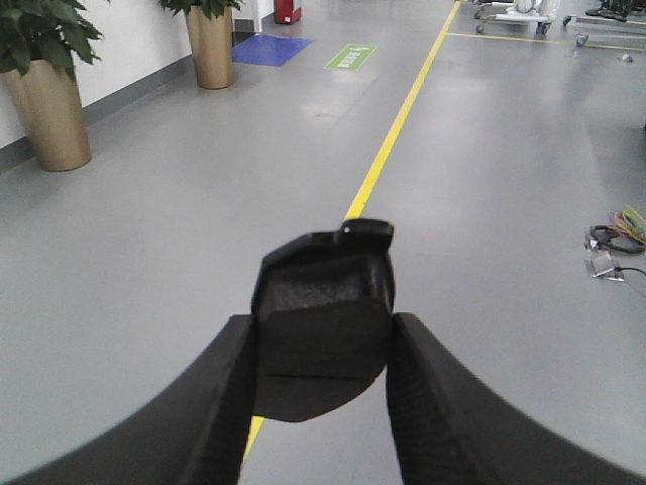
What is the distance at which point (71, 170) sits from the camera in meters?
2.442

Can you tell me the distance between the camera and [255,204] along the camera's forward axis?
217.3cm

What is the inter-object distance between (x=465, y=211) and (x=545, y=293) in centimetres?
54.0

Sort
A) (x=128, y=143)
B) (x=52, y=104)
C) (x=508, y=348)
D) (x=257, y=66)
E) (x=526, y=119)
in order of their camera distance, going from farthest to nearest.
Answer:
(x=257, y=66) > (x=526, y=119) > (x=128, y=143) > (x=52, y=104) > (x=508, y=348)

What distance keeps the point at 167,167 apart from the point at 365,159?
0.995 meters

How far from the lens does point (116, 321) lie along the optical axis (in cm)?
158.4

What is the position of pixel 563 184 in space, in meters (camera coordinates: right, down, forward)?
(1.134, -0.201, 2.371)

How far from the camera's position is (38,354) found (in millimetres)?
1474

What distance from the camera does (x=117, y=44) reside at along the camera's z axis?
2.956 meters

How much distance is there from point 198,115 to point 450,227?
1754mm

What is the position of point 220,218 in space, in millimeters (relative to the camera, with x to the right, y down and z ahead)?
(-429, -34, 2082)

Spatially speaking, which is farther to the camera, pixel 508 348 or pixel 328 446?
pixel 508 348

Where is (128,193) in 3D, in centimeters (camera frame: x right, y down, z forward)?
(-87.7, -15.1, 225.6)

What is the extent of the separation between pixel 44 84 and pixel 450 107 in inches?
88.48

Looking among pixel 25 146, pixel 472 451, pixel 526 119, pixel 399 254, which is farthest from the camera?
pixel 526 119

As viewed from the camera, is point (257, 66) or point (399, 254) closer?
point (399, 254)

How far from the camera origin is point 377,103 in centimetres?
320.3

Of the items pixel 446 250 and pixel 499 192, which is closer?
pixel 446 250

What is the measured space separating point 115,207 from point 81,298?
582mm

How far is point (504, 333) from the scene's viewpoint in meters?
1.564

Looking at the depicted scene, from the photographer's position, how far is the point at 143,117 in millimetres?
3007

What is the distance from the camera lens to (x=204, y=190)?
2272 mm

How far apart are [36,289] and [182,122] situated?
4.902 ft
